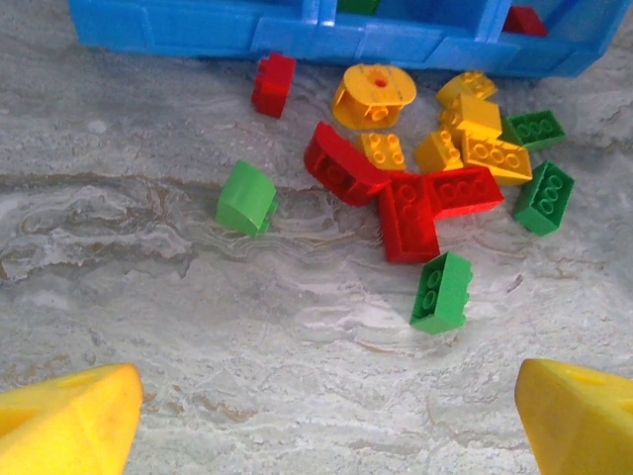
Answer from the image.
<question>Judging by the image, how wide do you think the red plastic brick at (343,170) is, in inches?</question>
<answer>roughly 1.4 in</answer>
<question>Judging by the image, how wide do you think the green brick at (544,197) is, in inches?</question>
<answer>roughly 1.5 in</answer>
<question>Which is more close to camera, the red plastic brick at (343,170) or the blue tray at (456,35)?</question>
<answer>the red plastic brick</answer>
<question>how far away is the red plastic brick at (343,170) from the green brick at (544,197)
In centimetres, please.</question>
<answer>roughly 18.4 cm</answer>
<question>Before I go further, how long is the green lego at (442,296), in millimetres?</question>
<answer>roughly 55 mm</answer>
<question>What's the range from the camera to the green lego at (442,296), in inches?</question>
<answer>roughly 9.7 in</answer>
